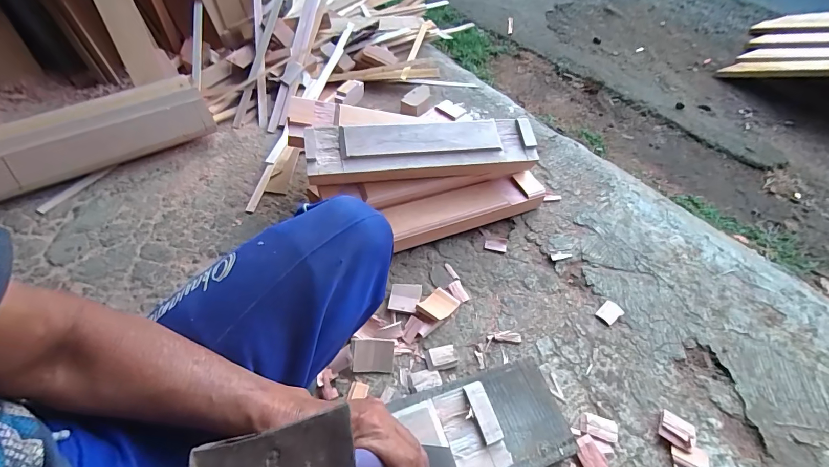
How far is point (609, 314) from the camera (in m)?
0.765
